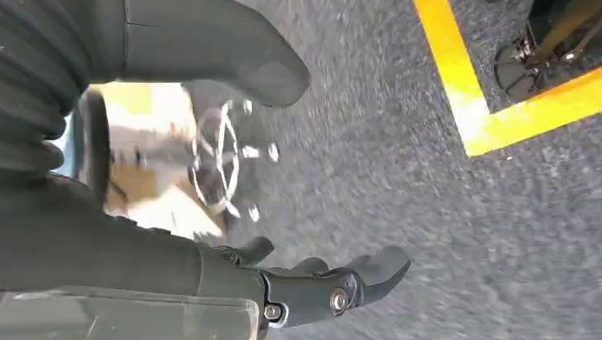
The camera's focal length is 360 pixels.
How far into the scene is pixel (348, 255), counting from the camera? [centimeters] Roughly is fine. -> 84 cm
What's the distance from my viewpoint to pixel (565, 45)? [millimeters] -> 462 mm
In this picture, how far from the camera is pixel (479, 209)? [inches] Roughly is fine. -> 25 in
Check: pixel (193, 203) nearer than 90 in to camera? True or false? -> true
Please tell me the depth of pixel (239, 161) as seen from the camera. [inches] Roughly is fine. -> 45 in
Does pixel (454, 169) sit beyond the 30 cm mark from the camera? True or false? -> true
